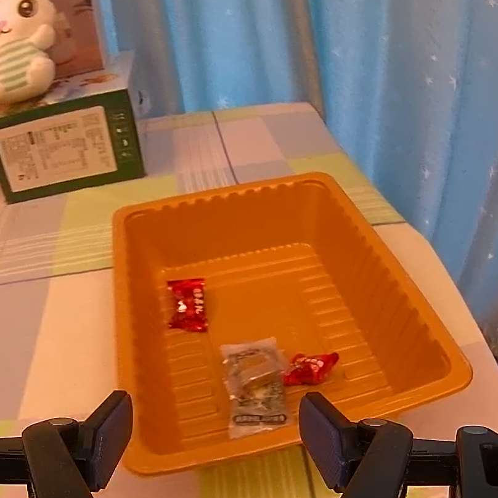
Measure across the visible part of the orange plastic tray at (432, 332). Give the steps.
Physical size ≈ 21.6 cm
Edge pixels: (115, 346), (413, 281)
Apparent size = √((413 - 115)² + (346 - 281)²) = 305 px
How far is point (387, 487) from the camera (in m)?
0.069
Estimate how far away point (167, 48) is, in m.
0.730
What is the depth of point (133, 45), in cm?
71.7
